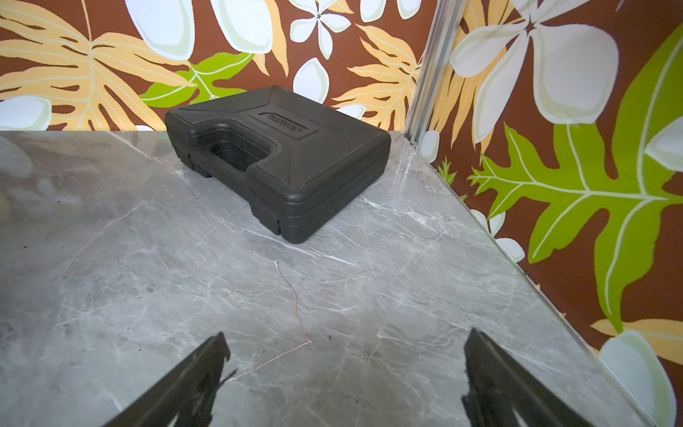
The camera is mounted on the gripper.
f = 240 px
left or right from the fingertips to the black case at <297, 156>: left
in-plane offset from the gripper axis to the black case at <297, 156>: left 4.6 centimetres, up 2.6 centimetres
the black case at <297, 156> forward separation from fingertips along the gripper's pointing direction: 18.3 centimetres
